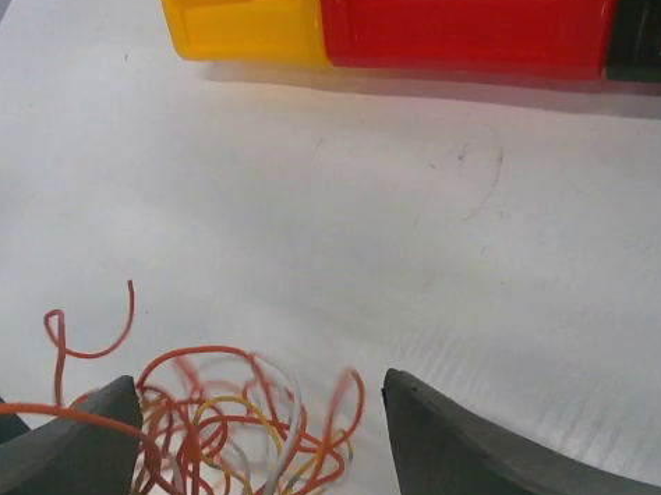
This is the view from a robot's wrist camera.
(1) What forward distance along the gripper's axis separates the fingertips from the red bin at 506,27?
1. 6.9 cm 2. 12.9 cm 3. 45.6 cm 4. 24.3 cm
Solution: 2
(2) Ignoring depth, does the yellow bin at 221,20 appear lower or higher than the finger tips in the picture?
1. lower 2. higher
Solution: 2
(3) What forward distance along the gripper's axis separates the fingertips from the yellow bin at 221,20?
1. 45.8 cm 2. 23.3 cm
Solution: 2
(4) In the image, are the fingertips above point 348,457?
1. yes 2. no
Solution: 1
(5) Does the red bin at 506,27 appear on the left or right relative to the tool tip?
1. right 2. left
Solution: 1
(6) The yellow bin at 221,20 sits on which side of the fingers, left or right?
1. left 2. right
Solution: 1
